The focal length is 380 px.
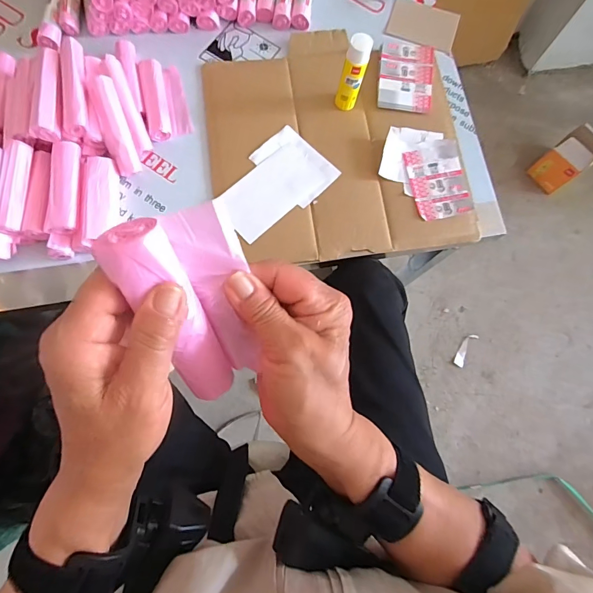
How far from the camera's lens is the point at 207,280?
0.213m

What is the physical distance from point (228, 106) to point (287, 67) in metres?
0.111

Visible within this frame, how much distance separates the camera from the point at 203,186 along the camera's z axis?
1.767 feet

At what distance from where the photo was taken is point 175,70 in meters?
0.565

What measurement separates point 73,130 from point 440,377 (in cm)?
87.2

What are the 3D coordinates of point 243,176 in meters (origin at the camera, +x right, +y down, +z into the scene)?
(-0.074, -0.169, 0.532)

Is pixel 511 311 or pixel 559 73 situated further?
pixel 559 73

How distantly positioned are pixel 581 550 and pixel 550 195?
864 mm

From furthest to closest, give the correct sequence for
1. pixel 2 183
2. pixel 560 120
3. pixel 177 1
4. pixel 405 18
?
pixel 560 120 > pixel 405 18 > pixel 177 1 > pixel 2 183

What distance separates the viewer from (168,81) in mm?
559

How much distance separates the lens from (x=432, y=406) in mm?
904

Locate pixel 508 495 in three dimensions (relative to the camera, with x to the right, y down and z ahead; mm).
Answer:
(487, 458, 871)

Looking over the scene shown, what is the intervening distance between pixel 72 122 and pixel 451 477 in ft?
3.221

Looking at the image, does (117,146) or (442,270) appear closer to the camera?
(117,146)

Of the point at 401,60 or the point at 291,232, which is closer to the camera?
the point at 291,232

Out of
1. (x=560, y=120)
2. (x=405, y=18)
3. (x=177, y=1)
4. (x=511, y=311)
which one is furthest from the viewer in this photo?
(x=560, y=120)

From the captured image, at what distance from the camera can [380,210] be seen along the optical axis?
53.4 centimetres

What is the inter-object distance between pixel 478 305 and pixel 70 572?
0.995 m

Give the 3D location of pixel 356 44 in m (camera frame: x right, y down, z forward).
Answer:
(0.074, -0.311, 0.467)

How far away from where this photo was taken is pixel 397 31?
1.989 ft

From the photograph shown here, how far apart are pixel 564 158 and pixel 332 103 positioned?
0.739 meters

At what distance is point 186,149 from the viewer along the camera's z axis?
547 mm

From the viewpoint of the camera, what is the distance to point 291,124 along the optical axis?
55.4cm
